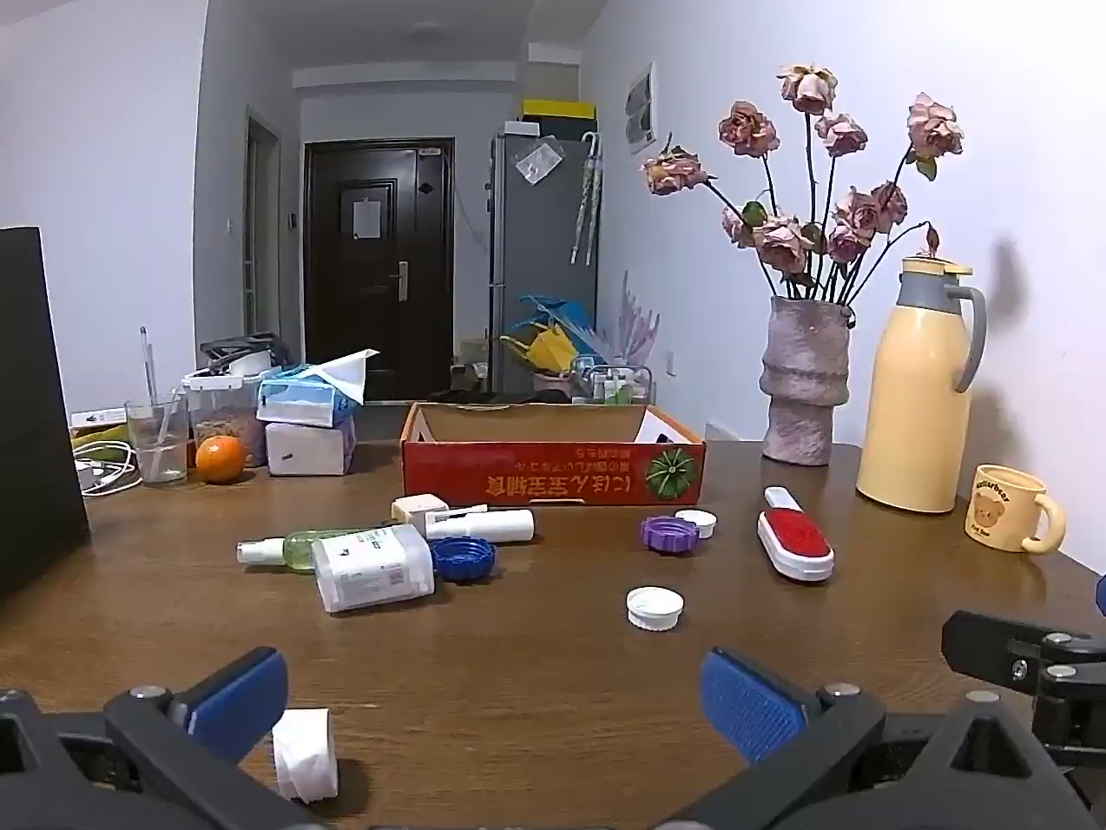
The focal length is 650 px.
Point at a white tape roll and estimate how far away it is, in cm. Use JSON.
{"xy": [304, 741], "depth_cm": 27.0}
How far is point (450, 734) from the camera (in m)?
0.341
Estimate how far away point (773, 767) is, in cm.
7.1
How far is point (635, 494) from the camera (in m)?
0.695
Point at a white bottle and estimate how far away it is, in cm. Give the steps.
Location: (380, 565)
Edges: (316, 578), (431, 556)
Span in pixels = √((431 - 316)² + (578 - 556)²) = 117 px
Physical span ≈ 8.6 cm
Depth = focal length × physical span / span in pixels = 650 × 8.6 / 117 = 47.8 cm
